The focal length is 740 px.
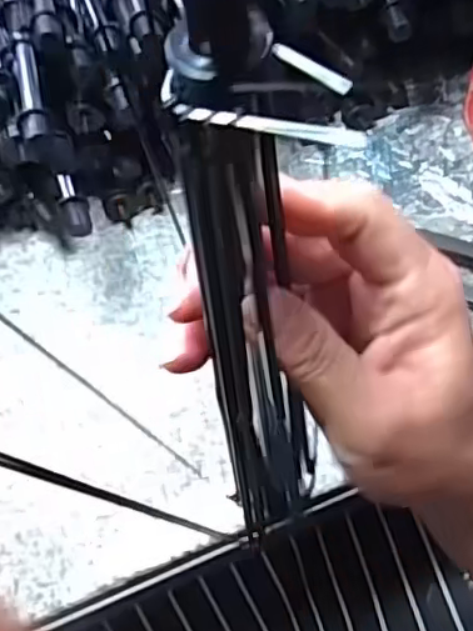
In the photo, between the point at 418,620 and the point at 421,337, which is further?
the point at 418,620

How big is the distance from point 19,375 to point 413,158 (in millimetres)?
274

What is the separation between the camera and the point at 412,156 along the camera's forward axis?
0.47 metres

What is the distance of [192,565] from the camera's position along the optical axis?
1.206ft

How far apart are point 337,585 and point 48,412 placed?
9.27 inches

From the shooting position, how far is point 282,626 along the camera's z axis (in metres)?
0.52

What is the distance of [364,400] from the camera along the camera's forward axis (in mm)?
206

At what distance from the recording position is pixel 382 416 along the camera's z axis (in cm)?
20.5

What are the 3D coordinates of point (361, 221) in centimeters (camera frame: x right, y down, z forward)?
(3.4, -2.5, 20.2)

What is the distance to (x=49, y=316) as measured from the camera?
44.4 centimetres

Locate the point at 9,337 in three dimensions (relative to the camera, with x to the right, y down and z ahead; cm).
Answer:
(-13.1, 1.5, 44.2)

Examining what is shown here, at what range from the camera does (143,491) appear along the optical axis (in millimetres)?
387

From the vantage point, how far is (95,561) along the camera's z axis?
0.37m

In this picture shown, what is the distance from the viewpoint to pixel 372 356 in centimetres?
22.1

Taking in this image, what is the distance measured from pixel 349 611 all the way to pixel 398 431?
12.97 inches

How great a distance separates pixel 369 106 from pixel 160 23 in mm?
136

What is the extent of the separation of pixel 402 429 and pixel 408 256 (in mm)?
49

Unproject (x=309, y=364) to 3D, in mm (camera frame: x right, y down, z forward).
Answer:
(21, 14, 210)

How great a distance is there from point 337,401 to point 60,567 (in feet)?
0.76
